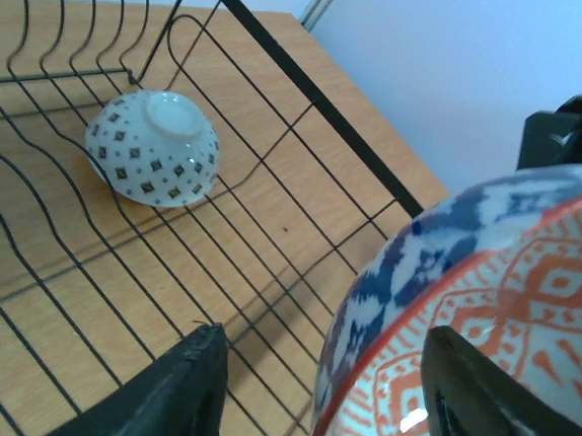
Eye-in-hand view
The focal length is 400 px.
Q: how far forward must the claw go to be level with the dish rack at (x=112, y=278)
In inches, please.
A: 6.9
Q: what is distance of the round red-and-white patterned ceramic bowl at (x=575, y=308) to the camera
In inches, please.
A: 5.2
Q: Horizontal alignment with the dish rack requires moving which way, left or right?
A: left
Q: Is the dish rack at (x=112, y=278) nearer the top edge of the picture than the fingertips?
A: yes
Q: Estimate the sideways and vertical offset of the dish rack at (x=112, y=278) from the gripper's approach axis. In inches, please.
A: left by 6.5; down by 4.3
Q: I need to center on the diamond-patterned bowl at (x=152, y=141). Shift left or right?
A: left
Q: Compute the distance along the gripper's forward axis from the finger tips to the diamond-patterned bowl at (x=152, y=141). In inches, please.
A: 9.2
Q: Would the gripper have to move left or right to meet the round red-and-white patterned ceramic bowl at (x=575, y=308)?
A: right
